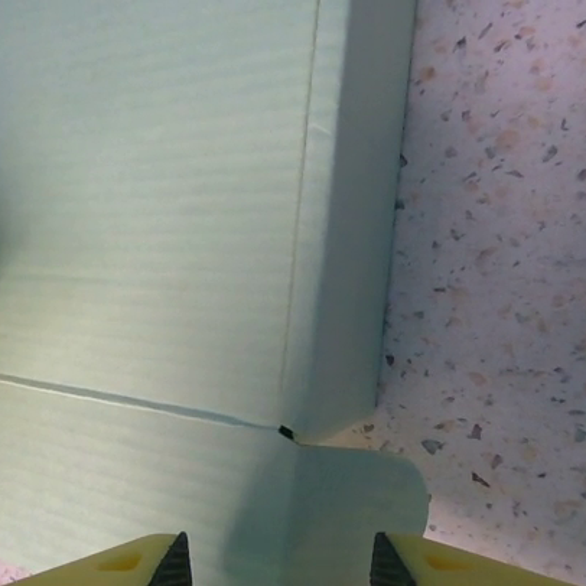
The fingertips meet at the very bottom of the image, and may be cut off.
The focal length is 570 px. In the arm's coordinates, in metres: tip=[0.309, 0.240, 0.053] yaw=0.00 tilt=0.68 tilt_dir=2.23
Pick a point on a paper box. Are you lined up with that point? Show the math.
Paper box: at (152, 181)
Going straight down, the gripper lands at: (292, 554)
Offset right in the picture ≈ -0.028 m
Offset up in the picture ≈ 0.070 m
Picture right, in the arm's axes = (cos(yaw), sin(yaw)) = (cos(0.00), sin(0.00)) = (1.000, 0.000)
Picture up, in the arm's axes = (-sin(yaw), cos(yaw)) = (0.000, 1.000)
Move = offset right × picture right + offset up × picture up = -0.028 × (1.000, 0.000) + 0.070 × (0.000, 1.000) = (-0.028, 0.070) m
Goal = tip + move = (0.309, 0.240) + (-0.028, 0.070) = (0.281, 0.310) m
Length of the move = √((-0.028)² + 0.070²) = 0.075 m
Lined up (within 0.02 m)? 0.075 ≥ 0.02, so no
